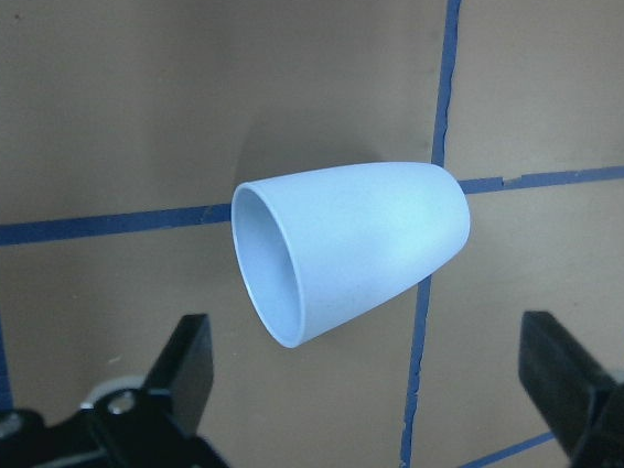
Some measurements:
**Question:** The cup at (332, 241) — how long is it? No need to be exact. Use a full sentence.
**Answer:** Judging from the image, the cup at (332, 241) is about 12 centimetres long.

